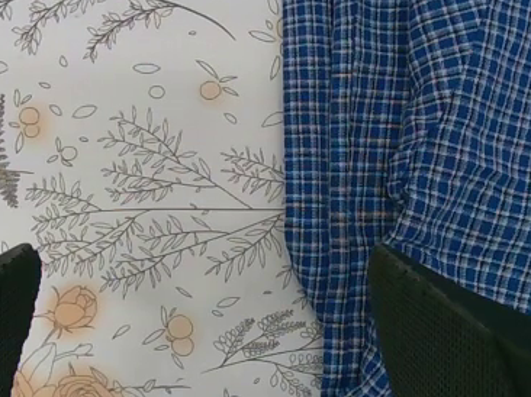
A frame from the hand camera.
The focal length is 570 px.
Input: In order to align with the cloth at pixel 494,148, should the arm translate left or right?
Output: Right.
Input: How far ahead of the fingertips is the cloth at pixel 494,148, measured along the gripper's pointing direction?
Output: ~5.2 centimetres.
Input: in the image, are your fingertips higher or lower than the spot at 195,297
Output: Higher.
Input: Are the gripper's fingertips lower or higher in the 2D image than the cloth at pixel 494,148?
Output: Lower.
